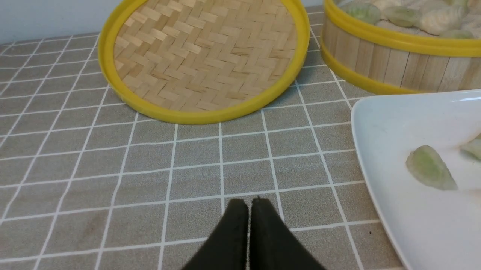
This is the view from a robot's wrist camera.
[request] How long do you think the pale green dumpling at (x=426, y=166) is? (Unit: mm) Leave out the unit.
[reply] 39
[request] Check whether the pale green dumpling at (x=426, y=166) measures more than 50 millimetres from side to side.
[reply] Nope
